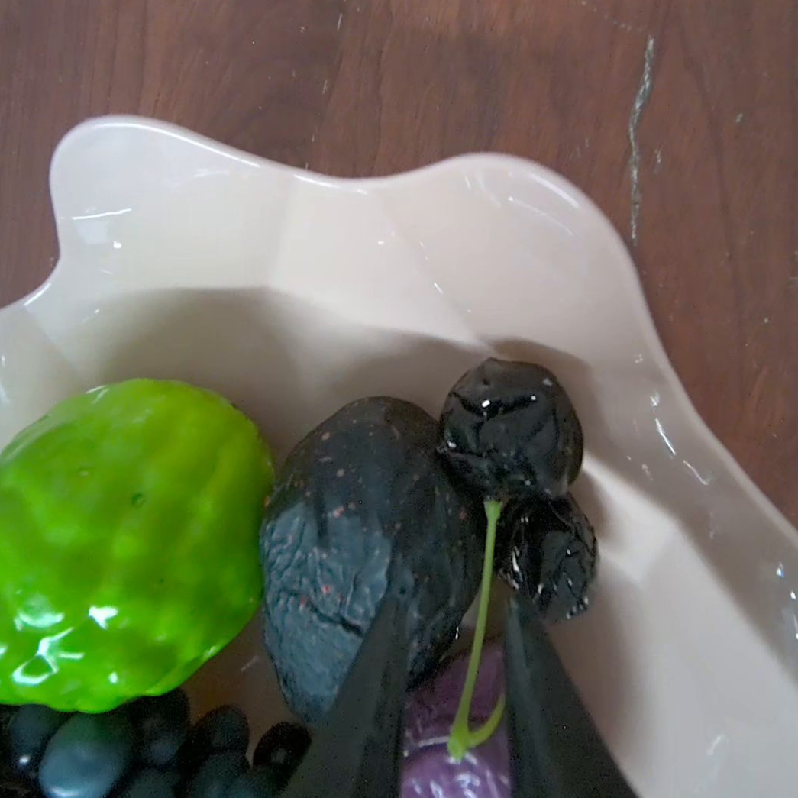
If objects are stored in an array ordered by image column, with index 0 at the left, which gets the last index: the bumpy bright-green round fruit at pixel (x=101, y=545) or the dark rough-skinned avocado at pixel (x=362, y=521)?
the dark rough-skinned avocado

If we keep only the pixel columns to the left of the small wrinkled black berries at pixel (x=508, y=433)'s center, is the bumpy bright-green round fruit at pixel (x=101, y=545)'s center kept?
yes

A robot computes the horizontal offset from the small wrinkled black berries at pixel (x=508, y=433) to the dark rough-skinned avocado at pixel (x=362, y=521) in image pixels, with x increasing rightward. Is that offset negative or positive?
negative

